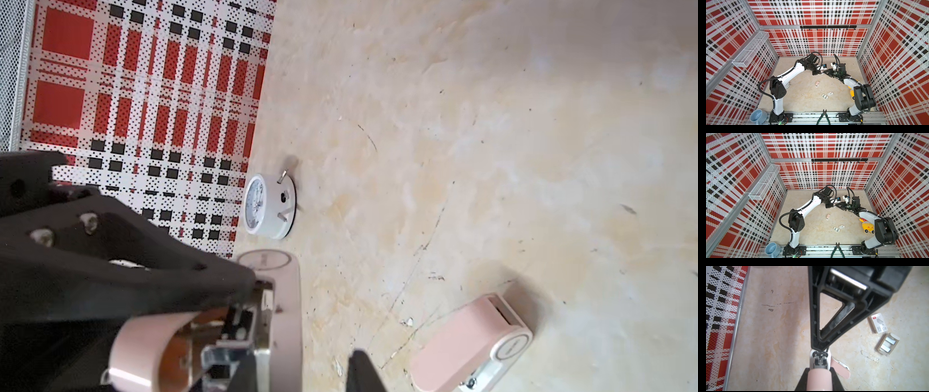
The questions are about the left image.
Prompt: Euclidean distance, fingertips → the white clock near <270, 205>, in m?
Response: That's about 0.420 meters.

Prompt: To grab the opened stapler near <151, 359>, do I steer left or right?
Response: It's left for the opened stapler near <151, 359>.

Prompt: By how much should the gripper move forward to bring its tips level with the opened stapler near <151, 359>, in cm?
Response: About 0.5 centimeters, forward only.

